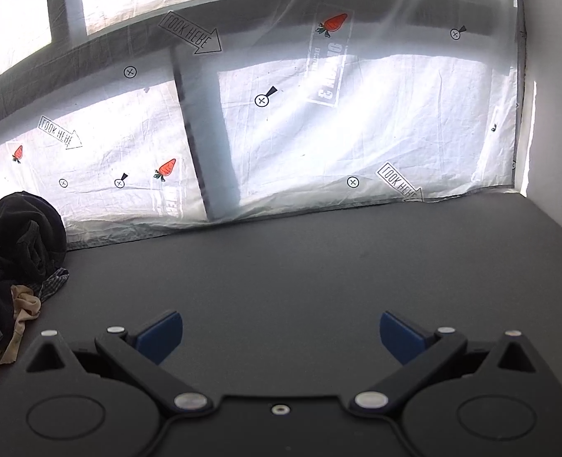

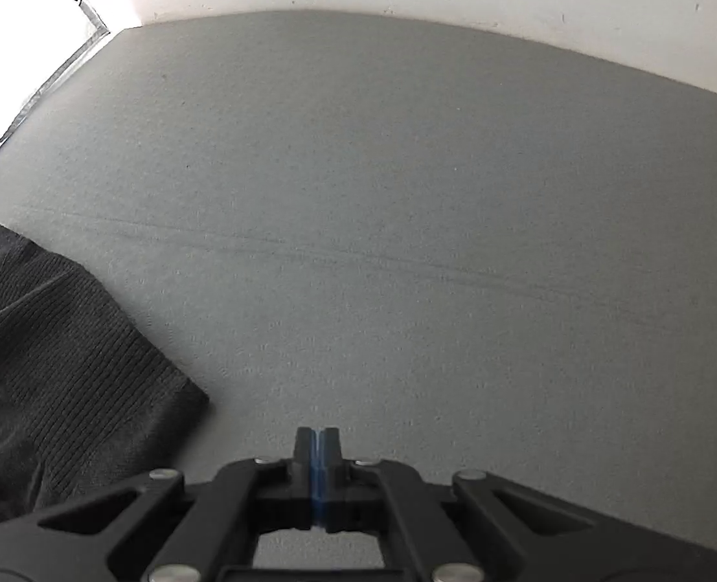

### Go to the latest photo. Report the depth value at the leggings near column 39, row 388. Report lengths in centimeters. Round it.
23

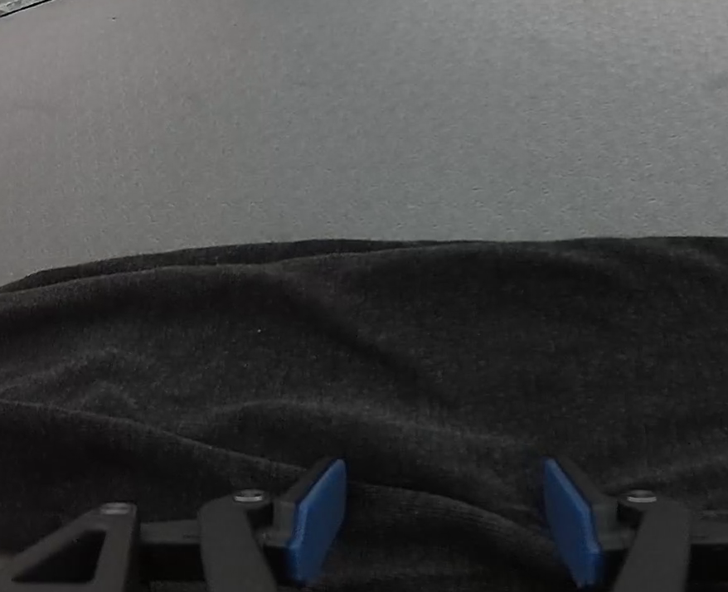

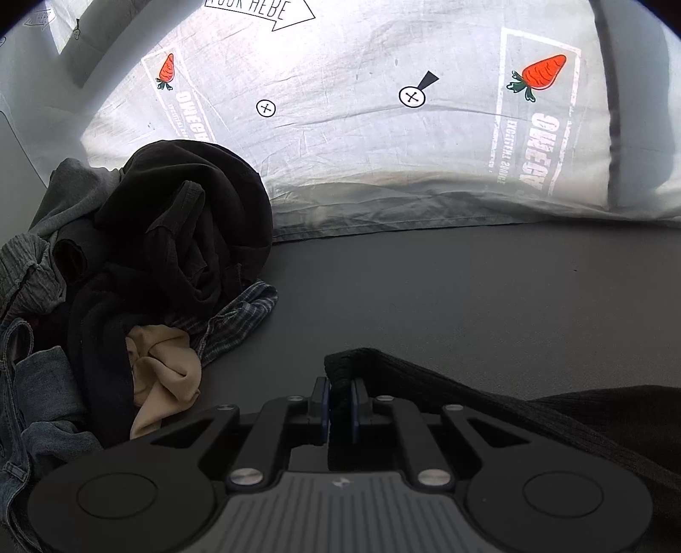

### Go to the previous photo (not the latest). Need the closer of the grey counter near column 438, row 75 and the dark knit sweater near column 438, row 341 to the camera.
dark knit sweater

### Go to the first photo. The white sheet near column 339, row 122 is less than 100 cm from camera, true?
yep

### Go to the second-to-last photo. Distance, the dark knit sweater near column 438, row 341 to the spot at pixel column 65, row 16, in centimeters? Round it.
47

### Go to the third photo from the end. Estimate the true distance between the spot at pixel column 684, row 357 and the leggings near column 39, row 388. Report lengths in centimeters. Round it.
33

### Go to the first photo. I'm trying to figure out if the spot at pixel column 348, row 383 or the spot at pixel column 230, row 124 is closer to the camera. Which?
spot at pixel column 348, row 383

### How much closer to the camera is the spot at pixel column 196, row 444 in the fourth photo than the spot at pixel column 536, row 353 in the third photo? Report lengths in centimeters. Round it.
11

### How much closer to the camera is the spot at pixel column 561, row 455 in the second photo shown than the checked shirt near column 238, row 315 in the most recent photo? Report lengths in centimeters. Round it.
16

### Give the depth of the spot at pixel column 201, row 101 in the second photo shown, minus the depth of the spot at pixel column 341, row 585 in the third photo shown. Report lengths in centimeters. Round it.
21

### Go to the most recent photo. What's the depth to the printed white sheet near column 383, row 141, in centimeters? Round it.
35

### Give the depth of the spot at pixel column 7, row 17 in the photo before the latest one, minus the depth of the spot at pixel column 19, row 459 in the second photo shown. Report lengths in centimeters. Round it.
31

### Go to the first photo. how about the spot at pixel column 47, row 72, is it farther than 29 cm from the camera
yep

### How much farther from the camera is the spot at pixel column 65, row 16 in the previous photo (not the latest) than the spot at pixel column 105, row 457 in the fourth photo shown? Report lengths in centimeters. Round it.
40

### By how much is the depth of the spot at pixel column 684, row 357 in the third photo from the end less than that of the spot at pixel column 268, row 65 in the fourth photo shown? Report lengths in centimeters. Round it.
14

